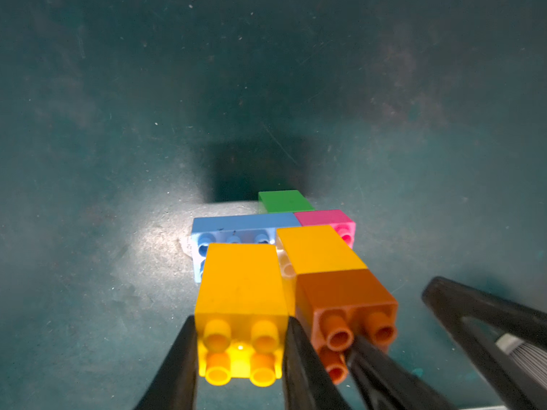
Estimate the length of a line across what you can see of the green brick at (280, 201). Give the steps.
Physical span ~ 3.3 cm
Edge pixels: (259, 202), (307, 200)
Apparent span = sqrt((307 - 259)**2 + (202 - 200)**2) = 48 px
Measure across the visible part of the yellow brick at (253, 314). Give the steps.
Physical span ~ 3.1 cm
Edge pixels: (195, 314), (287, 315)
Apparent span = sqrt((287 - 195)**2 + (315 - 314)**2) = 92 px
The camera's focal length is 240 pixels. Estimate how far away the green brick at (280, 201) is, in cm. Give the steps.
Distance = focal length * physical span / apparent span = 240 * 3.3 / 48 = 16.5 cm
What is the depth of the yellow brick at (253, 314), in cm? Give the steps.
Distance = focal length * physical span / apparent span = 240 * 3.1 / 92 = 8.1 cm
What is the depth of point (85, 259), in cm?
19.3
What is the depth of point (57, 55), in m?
0.150
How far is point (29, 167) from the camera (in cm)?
16.8
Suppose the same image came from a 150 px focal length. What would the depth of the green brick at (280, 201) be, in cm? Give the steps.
Distance = focal length * physical span / apparent span = 150 * 3.3 / 48 = 10.3 cm
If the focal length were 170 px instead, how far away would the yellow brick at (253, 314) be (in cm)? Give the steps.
Distance = focal length * physical span / apparent span = 170 * 3.1 / 92 = 5.7 cm
